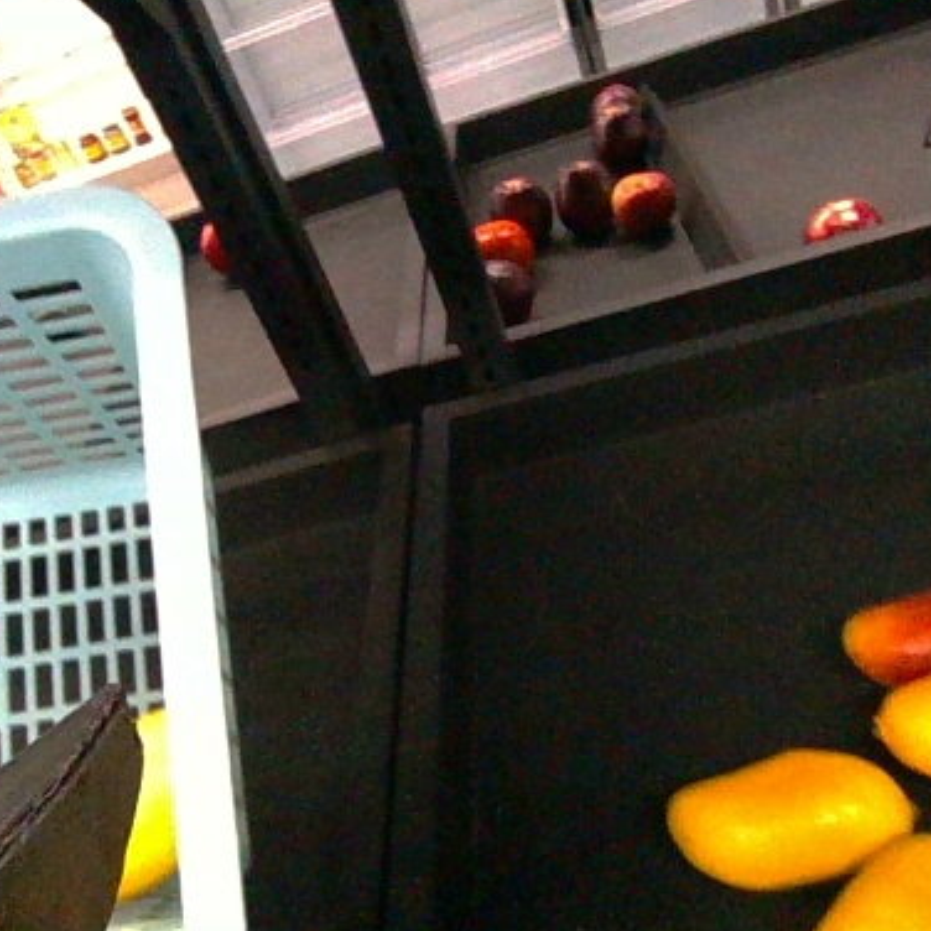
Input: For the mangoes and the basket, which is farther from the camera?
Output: The mangoes
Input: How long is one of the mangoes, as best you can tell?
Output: Around 11.2 cm
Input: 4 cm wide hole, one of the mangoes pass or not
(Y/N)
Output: N
